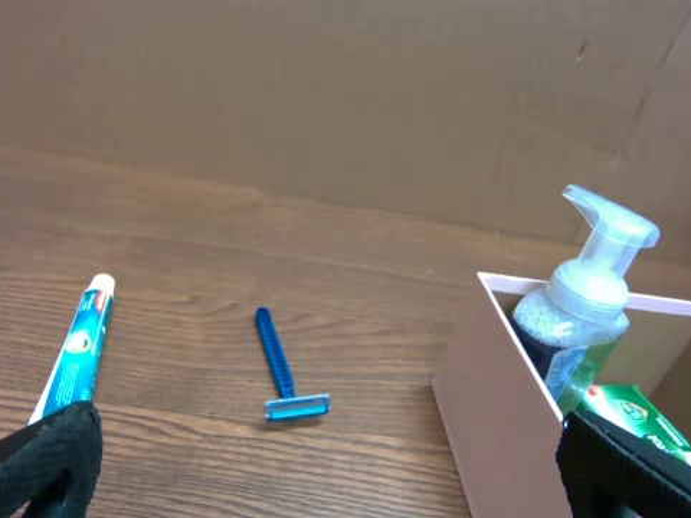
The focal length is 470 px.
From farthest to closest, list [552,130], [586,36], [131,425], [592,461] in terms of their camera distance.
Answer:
[552,130], [586,36], [131,425], [592,461]

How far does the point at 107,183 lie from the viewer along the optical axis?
21.23 inches

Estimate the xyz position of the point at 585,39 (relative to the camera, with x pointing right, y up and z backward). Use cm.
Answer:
(26.8, 24.6, -52.7)

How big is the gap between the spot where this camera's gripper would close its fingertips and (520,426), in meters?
0.173

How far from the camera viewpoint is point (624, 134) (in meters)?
0.583

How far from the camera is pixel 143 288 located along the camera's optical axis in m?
0.388

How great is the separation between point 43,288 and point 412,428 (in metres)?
0.303

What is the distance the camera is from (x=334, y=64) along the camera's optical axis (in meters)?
0.534

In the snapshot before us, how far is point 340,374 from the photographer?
348 millimetres

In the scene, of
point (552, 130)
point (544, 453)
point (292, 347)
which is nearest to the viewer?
point (544, 453)

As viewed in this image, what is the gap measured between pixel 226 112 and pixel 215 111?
0.54 inches

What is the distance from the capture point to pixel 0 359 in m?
0.296

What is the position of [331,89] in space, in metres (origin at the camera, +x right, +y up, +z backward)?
(-0.017, 0.199, -0.549)

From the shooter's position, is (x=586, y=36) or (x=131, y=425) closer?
(x=131, y=425)

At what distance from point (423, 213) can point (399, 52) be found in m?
0.206

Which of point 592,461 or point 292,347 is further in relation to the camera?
point 292,347

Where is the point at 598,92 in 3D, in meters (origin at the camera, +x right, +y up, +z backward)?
(0.298, 0.197, -0.557)

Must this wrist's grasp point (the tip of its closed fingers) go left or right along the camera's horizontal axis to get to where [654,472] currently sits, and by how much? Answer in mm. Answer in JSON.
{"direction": "right", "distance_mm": 49}

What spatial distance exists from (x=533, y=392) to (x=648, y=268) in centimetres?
52.2

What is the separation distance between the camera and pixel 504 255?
0.585m

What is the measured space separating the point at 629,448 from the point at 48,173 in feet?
2.014

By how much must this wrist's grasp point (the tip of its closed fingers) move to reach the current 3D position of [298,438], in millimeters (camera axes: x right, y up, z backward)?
(-27, -79, -198)

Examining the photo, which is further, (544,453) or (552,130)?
(552,130)

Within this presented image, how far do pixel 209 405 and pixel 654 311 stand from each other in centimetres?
31.3

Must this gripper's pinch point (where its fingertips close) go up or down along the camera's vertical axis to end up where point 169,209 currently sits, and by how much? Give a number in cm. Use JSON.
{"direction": "up", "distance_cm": 8.9}

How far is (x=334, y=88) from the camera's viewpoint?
0.548m

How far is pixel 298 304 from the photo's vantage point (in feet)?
1.360
